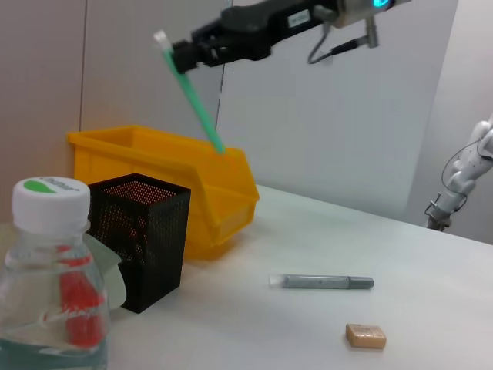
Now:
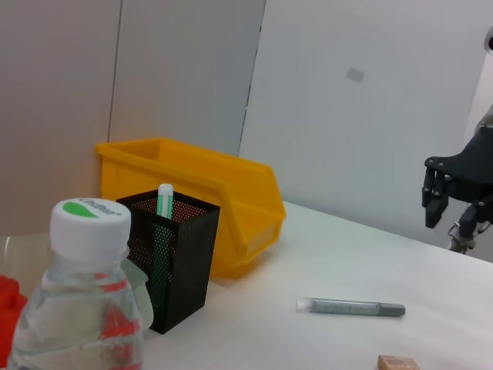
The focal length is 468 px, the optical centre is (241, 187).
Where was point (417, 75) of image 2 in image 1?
[385, 57]
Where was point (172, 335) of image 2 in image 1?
[148, 314]
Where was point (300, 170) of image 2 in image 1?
[275, 154]
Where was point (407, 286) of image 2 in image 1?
[377, 261]
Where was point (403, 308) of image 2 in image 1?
[371, 281]
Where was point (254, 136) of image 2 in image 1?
[229, 122]
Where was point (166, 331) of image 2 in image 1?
[141, 310]
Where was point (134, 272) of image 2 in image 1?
[106, 254]
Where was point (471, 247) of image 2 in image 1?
[448, 225]
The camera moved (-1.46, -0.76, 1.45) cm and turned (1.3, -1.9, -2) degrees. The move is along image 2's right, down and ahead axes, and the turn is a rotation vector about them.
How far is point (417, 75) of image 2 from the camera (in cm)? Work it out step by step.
Match in image 1: (385, 57)
Lens distortion: small
With the camera's turn undone = (385, 57) rotated by (-1.3, 1.9, 2) degrees = (406, 72)
Parallax in x = 406 - 417 = -11 px
Pixels from centre = 406 - 241 = 165 px
Depth = (focal length × move right - pixels from centre × move ahead) / parallax = (468 × (-1.46) - 165 × 1.45) / (-11) = (-683.28 - 239.25) / (-11) = -922.53 / (-11) = 83.9 cm
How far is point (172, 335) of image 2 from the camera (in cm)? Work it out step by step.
Match in image 1: (148, 314)
Lens distortion: small
With the camera's turn undone = (148, 314) rotated by (-1.3, 1.9, 2) degrees = (159, 322)
Parallax in x = 159 - 172 = -13 px
Pixels from centre = 159 - 241 = -82 px
Depth = (focal length × move right - pixels from centre × move ahead) / parallax = (468 × (-1.46) - (-82) × 1.45) / (-13) = (-683.28 - (-118.9)) / (-13) = -564.38 / (-13) = 43.4 cm
